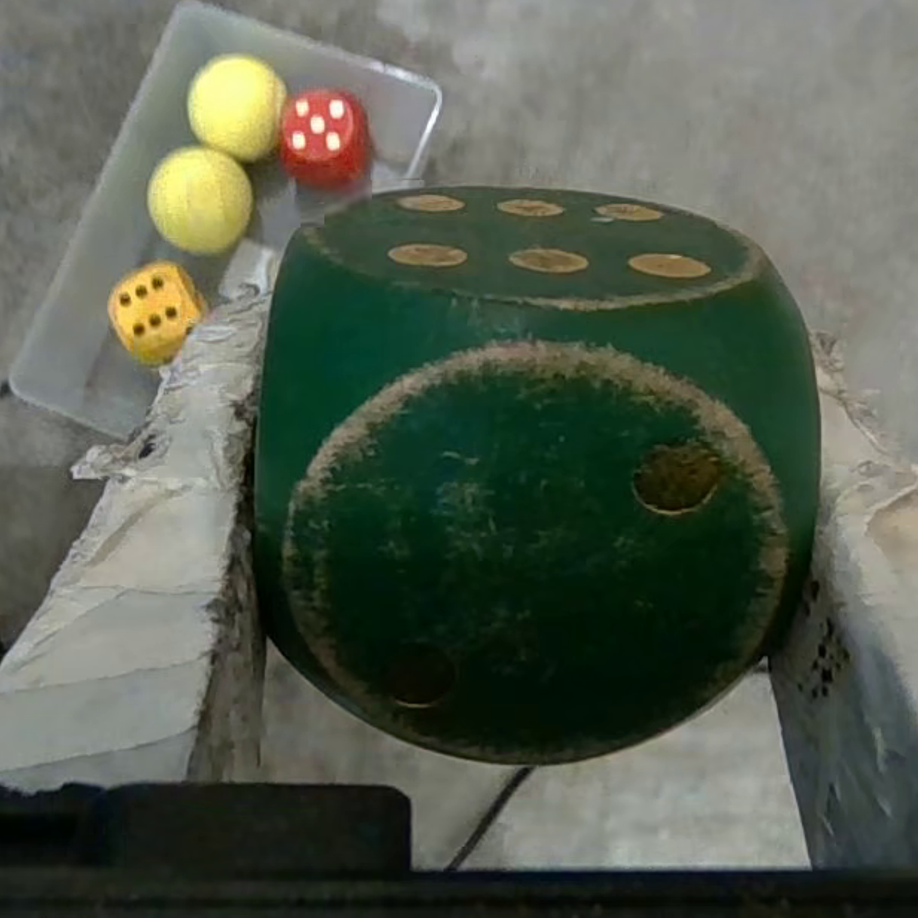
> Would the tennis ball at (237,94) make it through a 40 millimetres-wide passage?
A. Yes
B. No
B.
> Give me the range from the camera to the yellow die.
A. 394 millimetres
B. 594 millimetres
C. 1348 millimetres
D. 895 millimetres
B.
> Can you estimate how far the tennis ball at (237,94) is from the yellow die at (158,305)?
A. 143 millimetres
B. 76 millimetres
A.
